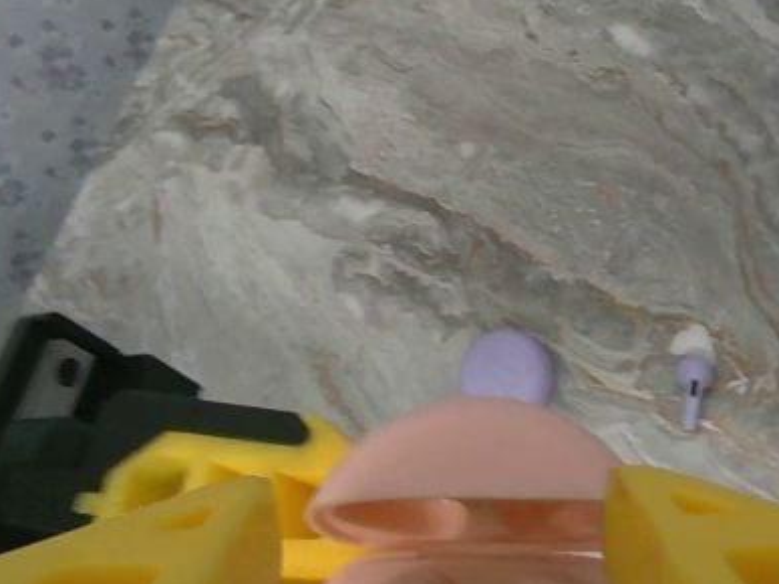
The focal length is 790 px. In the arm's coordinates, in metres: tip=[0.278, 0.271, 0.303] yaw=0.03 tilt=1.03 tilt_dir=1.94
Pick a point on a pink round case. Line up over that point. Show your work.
Pink round case: at (476, 492)
Going straight down, the gripper lands at: (468, 514)
Error right in the image ≈ 0.001 m
Error up in the image ≈ 0.002 m
Image right, in the arm's axes = (cos(yaw), sin(yaw)) = (cos(0.03), sin(0.03)) = (1.000, 0.030)
Image up, in the arm's axes = (-sin(yaw), cos(yaw)) = (-0.030, 1.000)
Move = error right × image right + error up × image up = 0.001 × (1.000, 0.030) + 0.002 × (-0.030, 1.000) = (0.001, 0.002) m
Target = tip + move = (0.278, 0.271) + (0.001, 0.002) = (0.279, 0.273) m
Distance to move = √(0.001² + 0.002²) = 0.002 m
Lined up before the move (within 0.02 m)? 0.002 < 0.02, so yes
